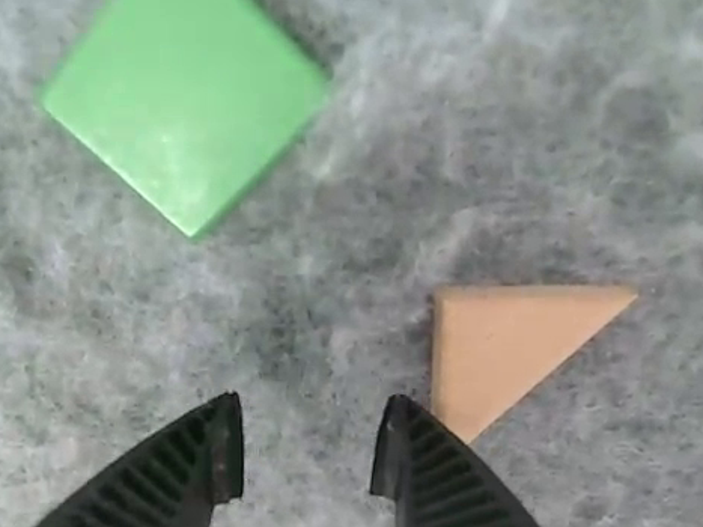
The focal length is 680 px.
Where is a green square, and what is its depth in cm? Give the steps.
Location: (182, 88)
Edge pixels: (101, 10), (272, 162)
Size in the image = √((272 - 101)² + (162 - 10)²) = 229 px
Physical size ≈ 3.5 cm
Distance = focal length × physical size / size in the image = 680 × 3.5 / 229 = 10.4 cm
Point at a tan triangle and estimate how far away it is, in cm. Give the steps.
Location: (506, 347)
Edge pixels: (478, 286), (551, 372)
Size in the image = √((551 - 478)² + (372 - 286)²) = 113 px
Physical size ≈ 2.1 cm
Distance = focal length × physical size / size in the image = 680 × 2.1 / 113 = 12.6 cm
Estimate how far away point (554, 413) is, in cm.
13.7
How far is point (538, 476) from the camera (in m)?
0.141
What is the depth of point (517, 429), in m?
0.137
